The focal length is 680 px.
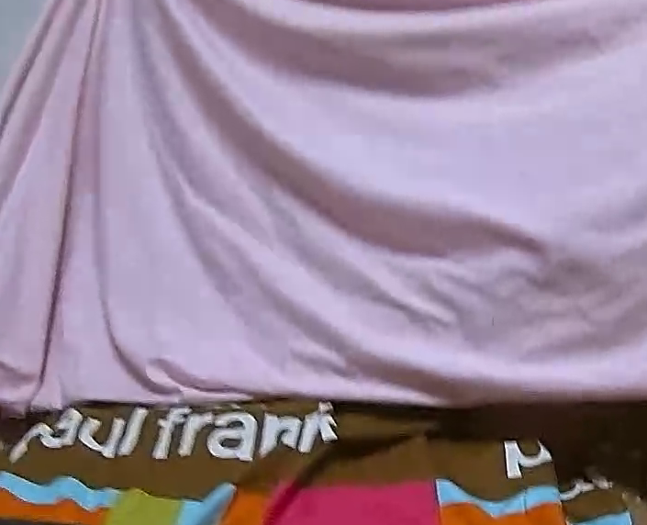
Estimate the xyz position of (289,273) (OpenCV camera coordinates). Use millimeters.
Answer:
(-38, 12, 767)

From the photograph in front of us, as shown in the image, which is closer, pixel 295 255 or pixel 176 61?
pixel 295 255

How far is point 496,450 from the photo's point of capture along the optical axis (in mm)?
595

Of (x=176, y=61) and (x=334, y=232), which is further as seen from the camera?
(x=176, y=61)

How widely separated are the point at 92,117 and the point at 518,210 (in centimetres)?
73.9

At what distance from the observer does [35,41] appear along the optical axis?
1.085m

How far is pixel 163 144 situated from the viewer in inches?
38.12

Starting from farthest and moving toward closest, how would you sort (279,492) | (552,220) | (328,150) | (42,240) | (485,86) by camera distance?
(42,240), (328,150), (485,86), (552,220), (279,492)

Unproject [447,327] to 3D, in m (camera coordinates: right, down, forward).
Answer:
(0.119, 0.062, 0.652)

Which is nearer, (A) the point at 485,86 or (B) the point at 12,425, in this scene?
(A) the point at 485,86

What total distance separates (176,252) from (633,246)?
1.828 ft

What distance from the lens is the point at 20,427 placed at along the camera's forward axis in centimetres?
85.1

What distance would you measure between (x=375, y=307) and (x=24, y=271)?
22.34 inches

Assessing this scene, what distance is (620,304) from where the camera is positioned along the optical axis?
0.573 meters

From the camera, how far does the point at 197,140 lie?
36.24 inches

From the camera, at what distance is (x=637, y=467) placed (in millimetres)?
699

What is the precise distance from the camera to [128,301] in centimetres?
86.8

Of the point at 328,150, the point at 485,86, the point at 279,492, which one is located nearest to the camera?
the point at 279,492

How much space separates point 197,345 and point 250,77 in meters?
0.363

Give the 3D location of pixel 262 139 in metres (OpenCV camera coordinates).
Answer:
(-0.078, -0.152, 0.843)

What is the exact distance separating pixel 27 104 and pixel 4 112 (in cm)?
4.1

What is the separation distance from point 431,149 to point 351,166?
0.305 ft

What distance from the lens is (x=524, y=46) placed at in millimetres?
693
